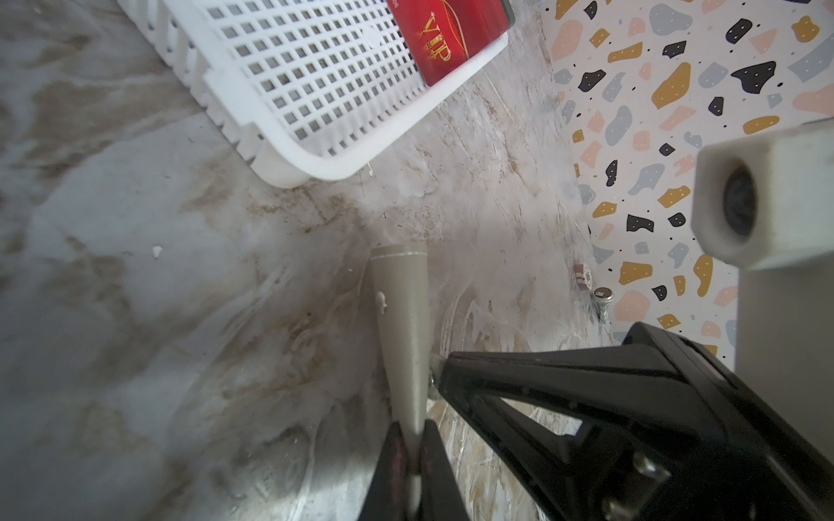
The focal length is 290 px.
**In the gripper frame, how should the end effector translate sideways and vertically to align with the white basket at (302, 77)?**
54 mm left; 103 mm up

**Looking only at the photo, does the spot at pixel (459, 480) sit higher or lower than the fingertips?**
lower

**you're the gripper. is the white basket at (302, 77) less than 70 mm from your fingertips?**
no

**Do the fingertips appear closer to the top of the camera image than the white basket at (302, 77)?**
no

